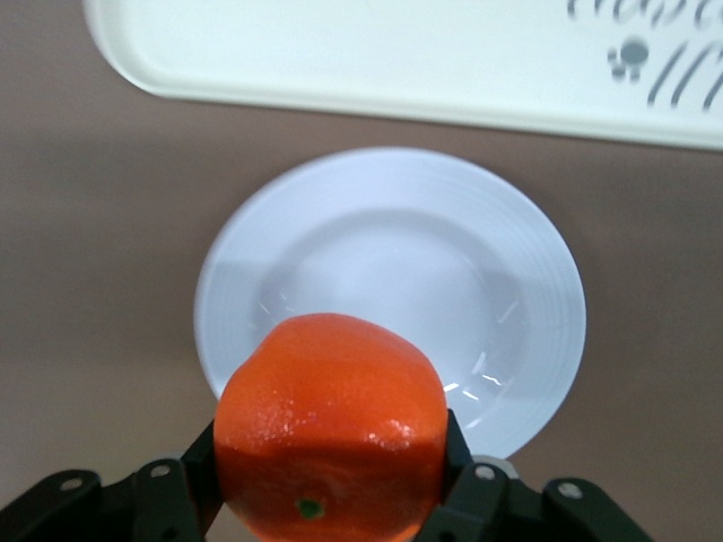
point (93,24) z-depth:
22 cm.
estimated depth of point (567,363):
25 cm.
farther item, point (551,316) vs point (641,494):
Point (641,494).
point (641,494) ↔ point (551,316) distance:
18 cm.
